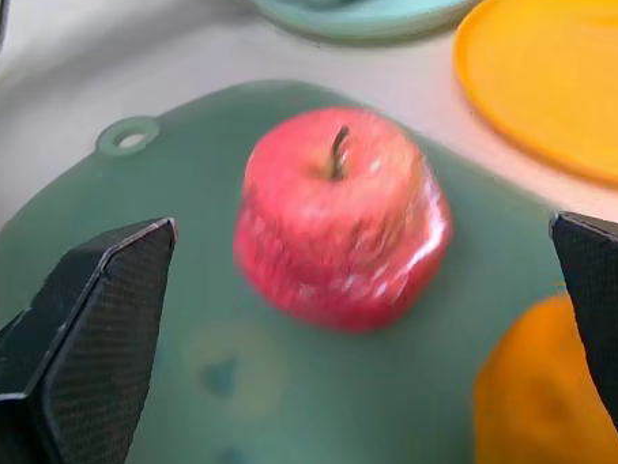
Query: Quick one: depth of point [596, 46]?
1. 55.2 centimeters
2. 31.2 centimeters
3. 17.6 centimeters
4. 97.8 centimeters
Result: 2. 31.2 centimeters
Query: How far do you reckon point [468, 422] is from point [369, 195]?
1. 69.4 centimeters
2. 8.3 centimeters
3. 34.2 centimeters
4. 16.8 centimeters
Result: 2. 8.3 centimeters
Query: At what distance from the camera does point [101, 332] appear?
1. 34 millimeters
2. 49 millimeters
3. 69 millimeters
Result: 3. 69 millimeters
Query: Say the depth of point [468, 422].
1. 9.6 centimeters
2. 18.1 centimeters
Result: 2. 18.1 centimeters
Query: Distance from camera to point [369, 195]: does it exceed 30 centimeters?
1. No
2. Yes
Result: 1. No
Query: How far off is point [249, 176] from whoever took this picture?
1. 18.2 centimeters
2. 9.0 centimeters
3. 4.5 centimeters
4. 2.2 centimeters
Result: 1. 18.2 centimeters
